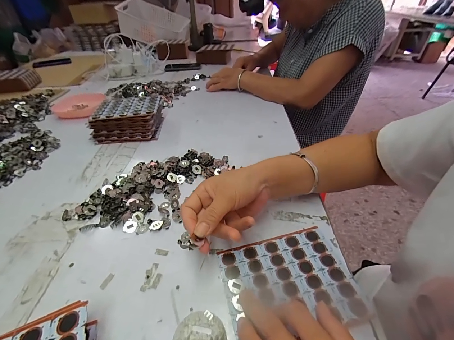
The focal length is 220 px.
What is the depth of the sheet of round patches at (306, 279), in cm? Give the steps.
Opposite edges: (219, 251), (374, 339)
Real size ~ 21.6 cm
Size in pixels = sqrt((374 - 219)**2 + (339 - 251)**2) = 178 px
Depth = focal length * real size / size in pixels = 220 * 21.6 / 178 = 26.7 cm
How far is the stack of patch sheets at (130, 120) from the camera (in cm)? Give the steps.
Opposite edges: (88, 122), (162, 117)
Real size ~ 18.6 cm
Size in pixels = sqrt((162 - 88)**2 + (122 - 117)**2) = 74 px
Depth = focal length * real size / size in pixels = 220 * 18.6 / 74 = 55.3 cm
